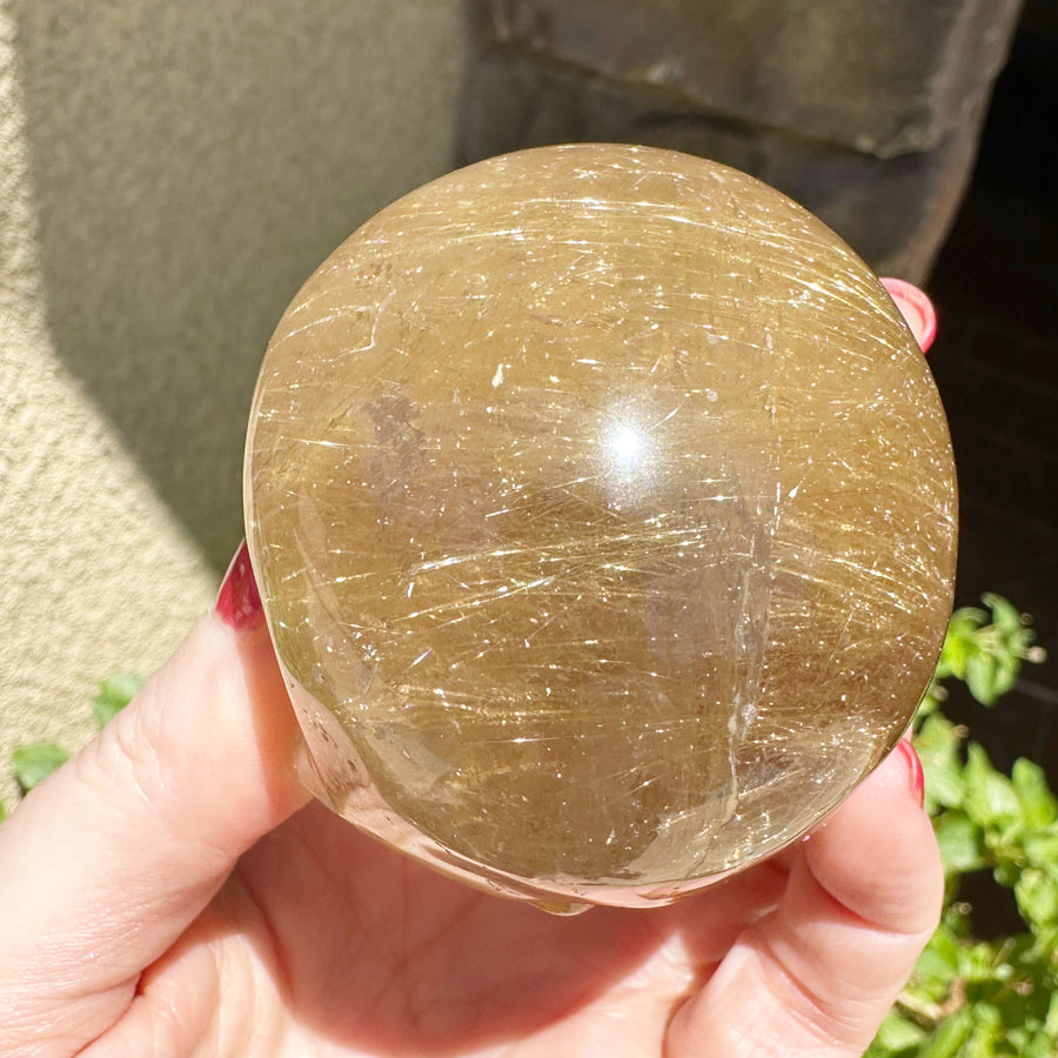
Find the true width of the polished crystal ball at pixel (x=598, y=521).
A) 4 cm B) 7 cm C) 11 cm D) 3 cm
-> B
